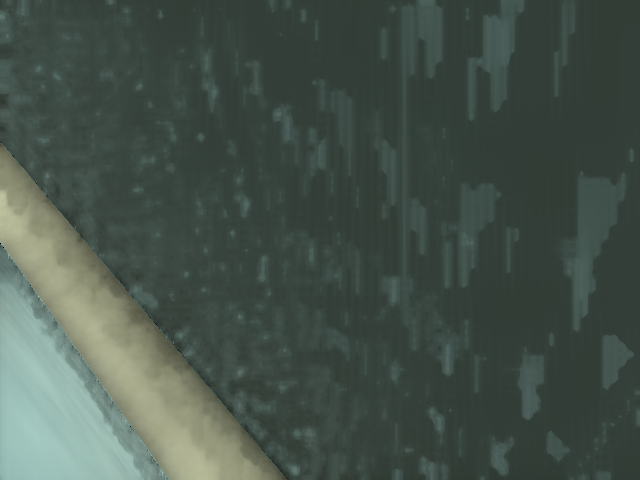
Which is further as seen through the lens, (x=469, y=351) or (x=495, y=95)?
(x=469, y=351)

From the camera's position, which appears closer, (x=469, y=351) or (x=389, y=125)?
(x=389, y=125)

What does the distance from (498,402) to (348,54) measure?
122mm

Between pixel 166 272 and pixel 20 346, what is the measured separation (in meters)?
0.193

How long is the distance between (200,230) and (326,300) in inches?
5.42

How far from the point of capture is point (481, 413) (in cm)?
20.9

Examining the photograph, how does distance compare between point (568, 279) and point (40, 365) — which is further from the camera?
point (40, 365)

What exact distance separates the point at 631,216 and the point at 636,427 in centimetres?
6.5

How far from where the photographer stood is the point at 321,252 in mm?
237

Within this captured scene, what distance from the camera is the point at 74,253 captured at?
1.163 m

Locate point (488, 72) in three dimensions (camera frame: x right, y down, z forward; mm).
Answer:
(33, -33, 114)

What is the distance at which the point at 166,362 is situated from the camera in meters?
0.991

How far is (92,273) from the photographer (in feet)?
3.697

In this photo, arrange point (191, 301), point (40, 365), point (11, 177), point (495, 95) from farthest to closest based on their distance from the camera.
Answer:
1. point (11, 177)
2. point (191, 301)
3. point (40, 365)
4. point (495, 95)

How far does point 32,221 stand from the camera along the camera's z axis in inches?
48.40

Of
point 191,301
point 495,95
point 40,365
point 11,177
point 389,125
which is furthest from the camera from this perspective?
point 11,177

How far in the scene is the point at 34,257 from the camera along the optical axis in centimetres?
116.6

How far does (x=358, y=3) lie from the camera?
0.132 metres

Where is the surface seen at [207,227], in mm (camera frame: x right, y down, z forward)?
(-68, -8, 356)

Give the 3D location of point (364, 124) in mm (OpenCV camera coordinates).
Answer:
(12, -31, 159)

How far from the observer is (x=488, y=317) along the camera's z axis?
0.549 ft

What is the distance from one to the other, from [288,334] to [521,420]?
7.37 inches

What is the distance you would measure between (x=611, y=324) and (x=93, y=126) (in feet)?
1.330
